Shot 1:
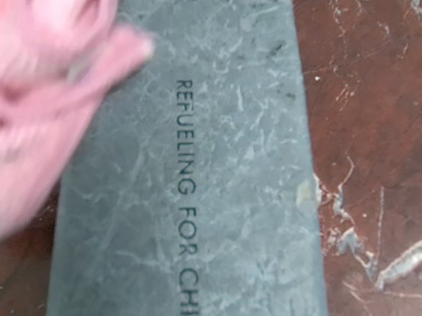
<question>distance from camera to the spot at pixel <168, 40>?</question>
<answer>I'd say 9.7 cm.</answer>
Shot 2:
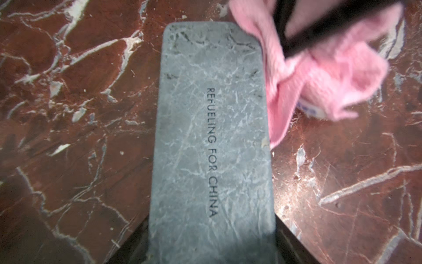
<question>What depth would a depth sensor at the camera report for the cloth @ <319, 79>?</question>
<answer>Approximately 8.8 cm.</answer>
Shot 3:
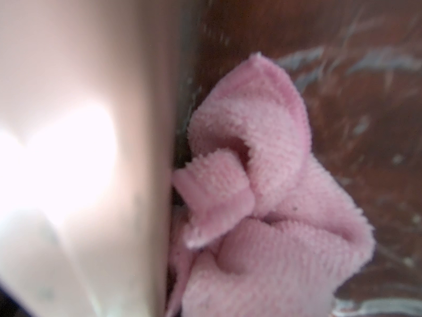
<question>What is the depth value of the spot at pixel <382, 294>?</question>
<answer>Approximately 6.7 cm.</answer>
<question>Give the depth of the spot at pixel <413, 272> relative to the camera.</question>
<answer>Maybe 5.9 cm.</answer>
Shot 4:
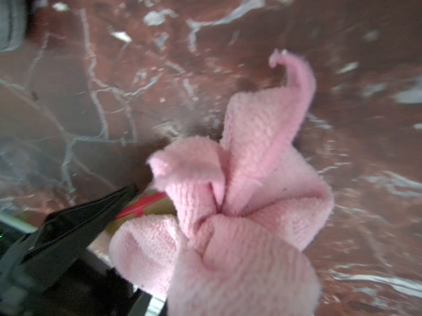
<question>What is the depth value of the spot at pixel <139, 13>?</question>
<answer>Roughly 11.2 cm from the viewpoint.</answer>
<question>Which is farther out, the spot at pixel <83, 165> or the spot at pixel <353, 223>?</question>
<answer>The spot at pixel <83, 165> is deeper.</answer>
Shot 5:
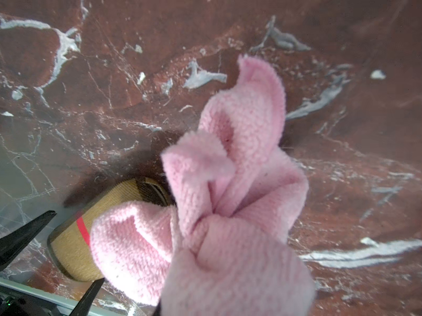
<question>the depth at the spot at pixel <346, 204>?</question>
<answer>Close to 12.1 cm.</answer>
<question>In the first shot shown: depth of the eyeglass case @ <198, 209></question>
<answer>I'd estimate 8.3 cm.</answer>
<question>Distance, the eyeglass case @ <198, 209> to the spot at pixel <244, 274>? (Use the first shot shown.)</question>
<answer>I get 1.7 cm.</answer>
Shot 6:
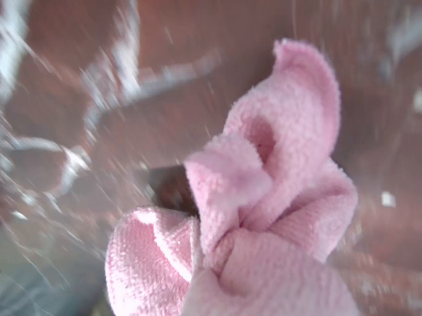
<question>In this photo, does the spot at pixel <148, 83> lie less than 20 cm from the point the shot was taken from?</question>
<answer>yes</answer>
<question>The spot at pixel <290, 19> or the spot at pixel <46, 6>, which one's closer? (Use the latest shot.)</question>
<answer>It's the spot at pixel <290, 19>.</answer>
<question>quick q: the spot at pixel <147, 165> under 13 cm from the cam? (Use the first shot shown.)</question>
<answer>yes</answer>
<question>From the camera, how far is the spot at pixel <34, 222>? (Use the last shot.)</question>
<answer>The camera is 18.8 cm from the spot at pixel <34, 222>.</answer>
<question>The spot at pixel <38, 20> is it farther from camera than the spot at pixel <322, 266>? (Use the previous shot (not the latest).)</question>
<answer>no</answer>
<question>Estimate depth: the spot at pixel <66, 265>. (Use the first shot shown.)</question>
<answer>About 7.7 cm from the camera.</answer>
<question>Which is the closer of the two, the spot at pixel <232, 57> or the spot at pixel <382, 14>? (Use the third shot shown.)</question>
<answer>It's the spot at pixel <382, 14>.</answer>
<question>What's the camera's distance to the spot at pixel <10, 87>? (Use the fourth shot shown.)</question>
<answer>About 16.4 cm from the camera.</answer>
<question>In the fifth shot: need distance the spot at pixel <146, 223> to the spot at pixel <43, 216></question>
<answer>Looks like 15.4 cm.</answer>
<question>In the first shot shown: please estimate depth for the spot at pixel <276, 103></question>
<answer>Depth: 9.4 cm.</answer>
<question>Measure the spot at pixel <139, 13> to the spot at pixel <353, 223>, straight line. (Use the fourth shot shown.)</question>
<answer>Around 20.9 cm, point to point.</answer>
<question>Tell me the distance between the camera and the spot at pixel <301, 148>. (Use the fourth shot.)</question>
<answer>It's roughly 12.7 cm from the lens.</answer>
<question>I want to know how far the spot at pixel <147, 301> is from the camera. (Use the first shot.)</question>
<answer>It's roughly 7.6 cm from the lens.</answer>
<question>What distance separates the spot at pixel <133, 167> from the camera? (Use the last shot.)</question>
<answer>Looks like 13.0 cm.</answer>
